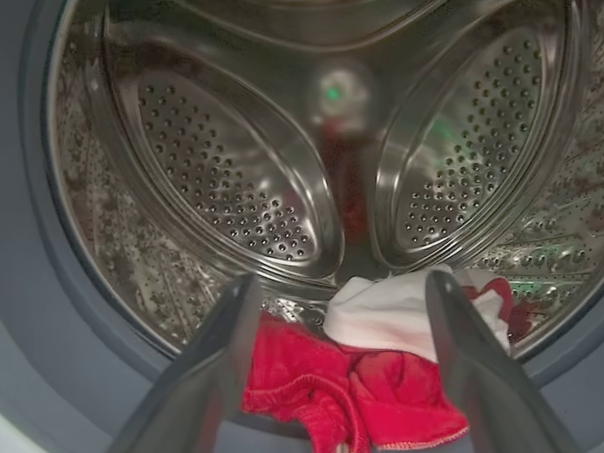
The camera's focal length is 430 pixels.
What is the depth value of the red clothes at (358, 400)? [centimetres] approximately 26.2 cm
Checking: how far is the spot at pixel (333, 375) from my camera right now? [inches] approximately 11.1 in
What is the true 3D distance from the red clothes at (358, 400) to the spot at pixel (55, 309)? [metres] approximately 0.174 m
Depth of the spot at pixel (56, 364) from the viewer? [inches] approximately 7.3 in
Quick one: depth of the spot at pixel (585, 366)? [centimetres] approximately 21.8 cm
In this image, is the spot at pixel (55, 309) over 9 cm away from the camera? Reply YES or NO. YES
